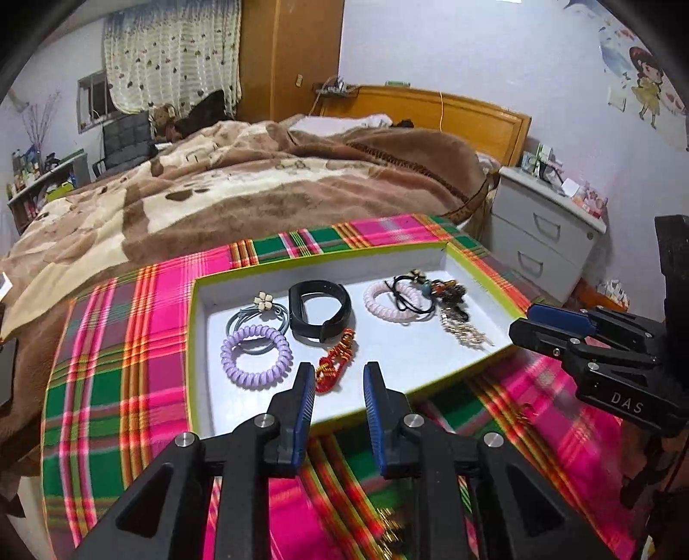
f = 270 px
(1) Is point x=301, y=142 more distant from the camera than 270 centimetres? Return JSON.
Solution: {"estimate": false}
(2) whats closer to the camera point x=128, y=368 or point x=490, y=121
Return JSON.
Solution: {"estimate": "point x=128, y=368"}
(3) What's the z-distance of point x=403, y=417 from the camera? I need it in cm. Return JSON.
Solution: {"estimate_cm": 8.0}
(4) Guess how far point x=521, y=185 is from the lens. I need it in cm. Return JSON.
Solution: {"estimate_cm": 63.6}
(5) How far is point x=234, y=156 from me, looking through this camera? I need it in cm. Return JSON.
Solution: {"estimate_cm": 81.7}
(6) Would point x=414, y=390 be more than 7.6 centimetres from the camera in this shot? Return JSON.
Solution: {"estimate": true}
